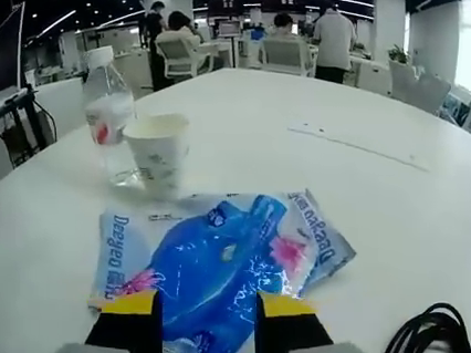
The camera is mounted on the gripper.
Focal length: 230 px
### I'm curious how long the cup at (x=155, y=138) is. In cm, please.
9.2

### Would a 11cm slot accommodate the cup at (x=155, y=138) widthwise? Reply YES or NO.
YES

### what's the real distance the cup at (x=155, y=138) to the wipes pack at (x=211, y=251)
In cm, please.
11.8

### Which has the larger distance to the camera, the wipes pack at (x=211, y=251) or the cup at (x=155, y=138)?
cup

